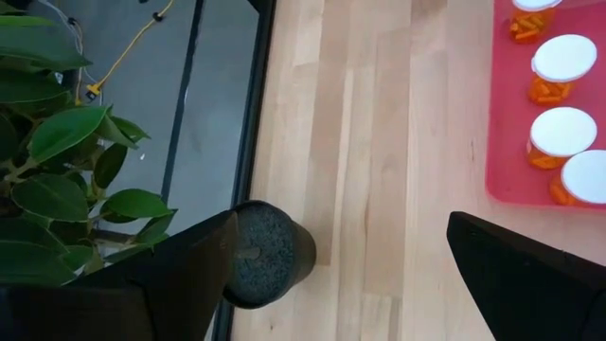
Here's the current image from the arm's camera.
Ranking the objects by how close they appear to the image's bottom edge, closest first, does the pill bottle seen at (564, 57) rank above the white cap seen at (583, 170)?
no
Picture a shutter sliding down over the image from the top. Which gets covered first: the white cap seen at (583, 170) or the pill bottle seen at (564, 57)?
the pill bottle
Does the white cap seen at (583, 170) appear somewhere other than right of the photo's centre?
no
